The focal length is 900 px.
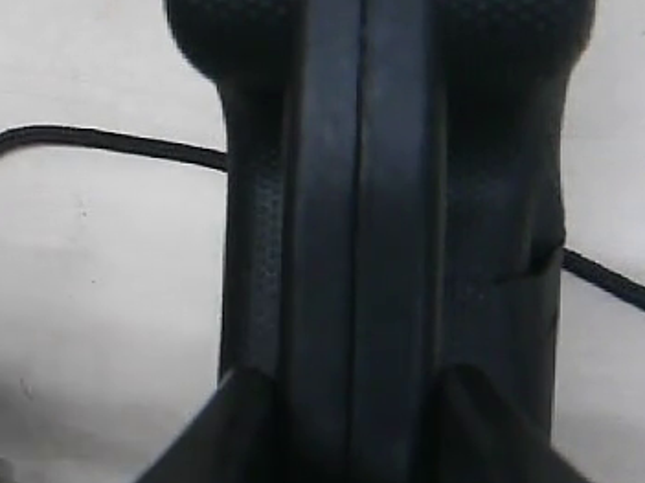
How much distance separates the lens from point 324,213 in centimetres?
10.9

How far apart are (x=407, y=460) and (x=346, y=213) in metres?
0.030

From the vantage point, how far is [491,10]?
0.356 ft

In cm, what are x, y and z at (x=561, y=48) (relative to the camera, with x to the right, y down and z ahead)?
(3.0, -2.4, 11.2)

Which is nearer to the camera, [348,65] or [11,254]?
[348,65]

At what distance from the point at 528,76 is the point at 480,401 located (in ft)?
0.138

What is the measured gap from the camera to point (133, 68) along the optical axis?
35.4 cm

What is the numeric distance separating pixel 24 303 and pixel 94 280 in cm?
3.2

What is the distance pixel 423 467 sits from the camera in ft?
0.353

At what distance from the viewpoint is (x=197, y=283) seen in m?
0.343

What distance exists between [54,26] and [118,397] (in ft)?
0.493

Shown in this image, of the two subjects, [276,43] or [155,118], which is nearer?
[276,43]

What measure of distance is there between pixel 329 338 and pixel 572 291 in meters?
0.215

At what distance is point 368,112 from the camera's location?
4.28 inches

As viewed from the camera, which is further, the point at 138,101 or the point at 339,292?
the point at 138,101

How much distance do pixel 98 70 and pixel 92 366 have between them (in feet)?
0.382

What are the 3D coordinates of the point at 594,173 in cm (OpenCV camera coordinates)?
(9.2, -2.3, 30.6)

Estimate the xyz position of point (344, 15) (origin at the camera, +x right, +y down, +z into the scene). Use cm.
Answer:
(0.3, -2.7, 10.9)

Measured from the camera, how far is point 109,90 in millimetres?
357

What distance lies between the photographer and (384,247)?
4.26 inches

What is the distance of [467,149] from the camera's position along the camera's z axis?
13.9cm
